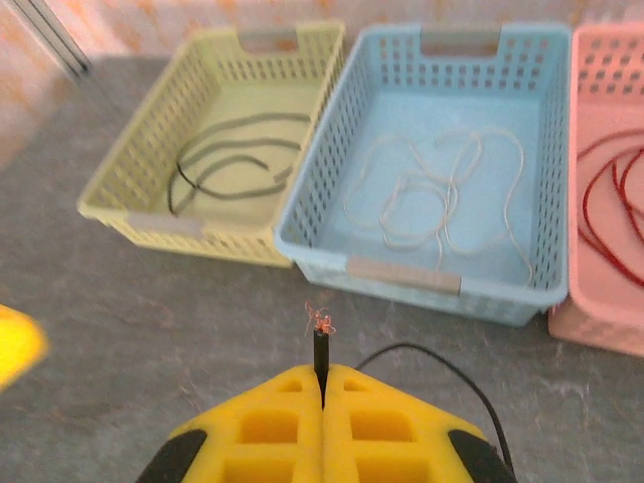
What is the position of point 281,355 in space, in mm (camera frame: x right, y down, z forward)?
(-39, 103, 344)

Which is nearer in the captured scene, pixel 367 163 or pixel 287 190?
pixel 287 190

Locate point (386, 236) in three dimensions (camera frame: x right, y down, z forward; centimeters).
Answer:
(5.9, -0.1, 38.3)

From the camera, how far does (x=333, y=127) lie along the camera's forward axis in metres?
0.386

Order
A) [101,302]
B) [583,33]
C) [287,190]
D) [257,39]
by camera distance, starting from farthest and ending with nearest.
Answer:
[257,39] → [101,302] → [583,33] → [287,190]

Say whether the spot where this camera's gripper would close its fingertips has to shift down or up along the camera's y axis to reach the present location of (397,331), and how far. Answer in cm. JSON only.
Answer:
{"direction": "down", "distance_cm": 4.4}

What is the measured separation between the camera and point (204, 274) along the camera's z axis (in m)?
0.406

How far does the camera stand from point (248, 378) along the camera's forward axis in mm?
339

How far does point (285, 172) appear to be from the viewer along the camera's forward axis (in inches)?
17.82

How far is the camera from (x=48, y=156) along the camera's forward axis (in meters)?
0.569

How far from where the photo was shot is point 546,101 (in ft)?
1.328

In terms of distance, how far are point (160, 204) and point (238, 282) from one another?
154 millimetres

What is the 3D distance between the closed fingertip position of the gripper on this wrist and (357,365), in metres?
0.246

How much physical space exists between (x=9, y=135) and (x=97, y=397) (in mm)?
534

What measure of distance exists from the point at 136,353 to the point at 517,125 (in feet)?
1.495

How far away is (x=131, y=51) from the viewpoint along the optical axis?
66.9cm

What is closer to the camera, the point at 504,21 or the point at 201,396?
the point at 201,396

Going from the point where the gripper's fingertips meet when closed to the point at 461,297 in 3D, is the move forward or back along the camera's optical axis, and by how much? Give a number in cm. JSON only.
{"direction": "forward", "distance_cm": 19.8}

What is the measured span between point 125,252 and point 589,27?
1.718ft

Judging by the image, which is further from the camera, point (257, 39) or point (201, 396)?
point (257, 39)

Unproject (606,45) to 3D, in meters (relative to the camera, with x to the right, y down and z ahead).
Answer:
(0.264, -0.181, 0.367)

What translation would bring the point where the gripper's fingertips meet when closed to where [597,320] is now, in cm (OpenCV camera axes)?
(16.2, 1.4, 14.0)

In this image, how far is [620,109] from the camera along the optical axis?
0.405m

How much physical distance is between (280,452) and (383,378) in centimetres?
27.7

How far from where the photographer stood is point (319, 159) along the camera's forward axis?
364 mm

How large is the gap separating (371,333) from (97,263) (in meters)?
0.320

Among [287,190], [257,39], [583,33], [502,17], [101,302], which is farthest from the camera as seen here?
[257,39]
